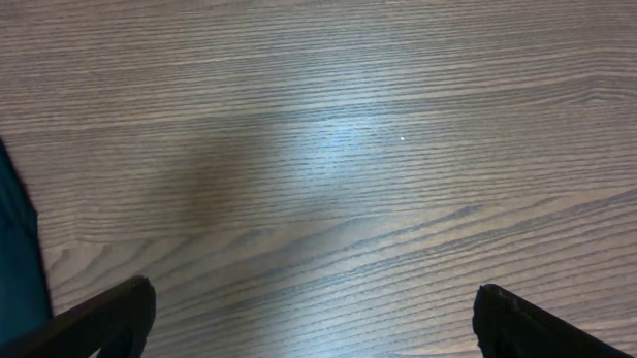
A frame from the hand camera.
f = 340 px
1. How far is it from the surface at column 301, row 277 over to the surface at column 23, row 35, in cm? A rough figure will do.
28 cm.
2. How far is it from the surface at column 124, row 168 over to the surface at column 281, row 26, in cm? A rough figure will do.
17 cm.
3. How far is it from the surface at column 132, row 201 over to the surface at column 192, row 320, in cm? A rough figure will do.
11 cm.
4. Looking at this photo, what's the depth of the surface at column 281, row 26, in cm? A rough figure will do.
26 cm.
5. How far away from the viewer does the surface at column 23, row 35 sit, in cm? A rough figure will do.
24 cm.
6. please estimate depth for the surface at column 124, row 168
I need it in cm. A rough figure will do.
26 cm.
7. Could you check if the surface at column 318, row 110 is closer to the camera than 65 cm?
Yes.
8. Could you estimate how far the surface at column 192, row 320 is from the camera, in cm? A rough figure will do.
27 cm.
